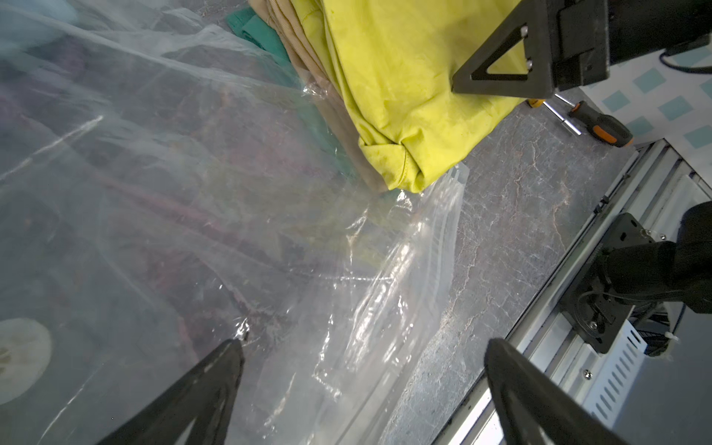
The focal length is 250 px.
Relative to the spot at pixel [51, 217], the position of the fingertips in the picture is lower.
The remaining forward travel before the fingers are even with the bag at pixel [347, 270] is 15cm.
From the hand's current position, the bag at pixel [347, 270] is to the left.
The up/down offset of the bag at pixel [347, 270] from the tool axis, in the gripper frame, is 8cm down.
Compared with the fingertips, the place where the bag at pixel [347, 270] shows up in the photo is higher.
